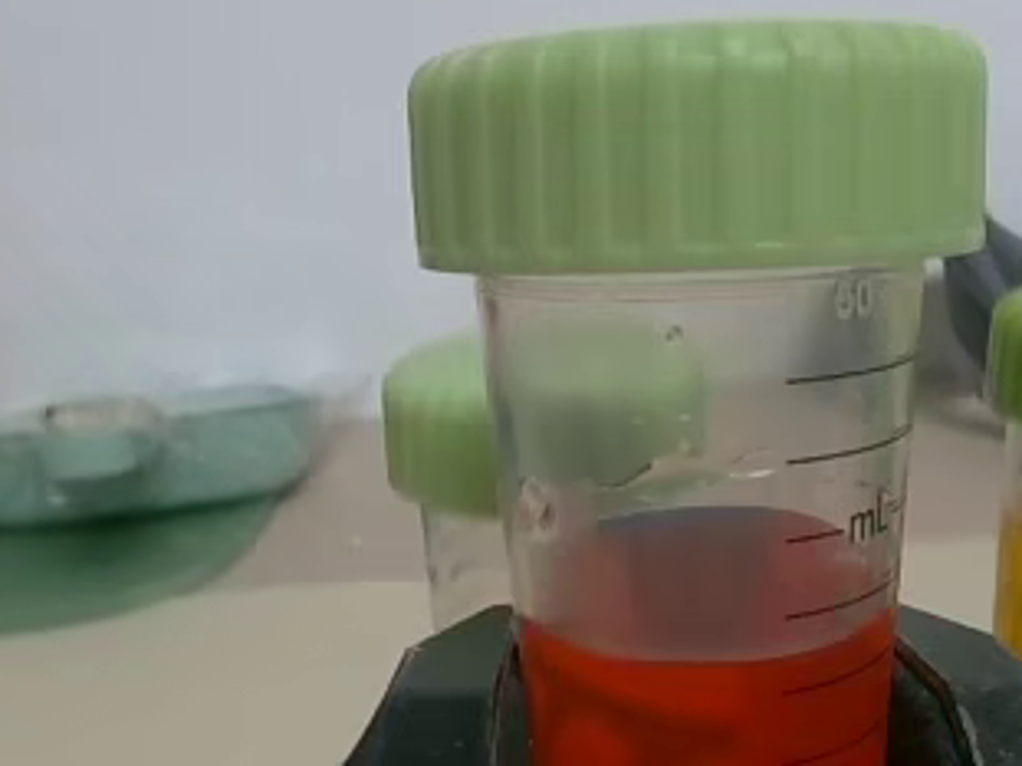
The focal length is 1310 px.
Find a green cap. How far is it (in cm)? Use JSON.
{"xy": [750, 143], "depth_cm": 6.7}
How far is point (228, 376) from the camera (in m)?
0.58
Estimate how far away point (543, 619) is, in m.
0.08
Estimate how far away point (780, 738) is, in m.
0.08
